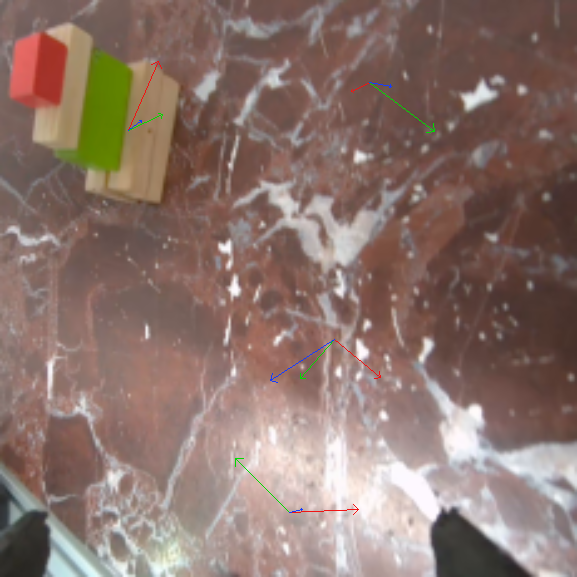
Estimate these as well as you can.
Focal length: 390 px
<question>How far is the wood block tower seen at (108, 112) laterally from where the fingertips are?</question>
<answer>77 mm left</answer>
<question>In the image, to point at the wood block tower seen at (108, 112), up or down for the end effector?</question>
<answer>Up</answer>
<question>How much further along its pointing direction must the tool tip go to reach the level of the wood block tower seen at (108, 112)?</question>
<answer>206 mm</answer>
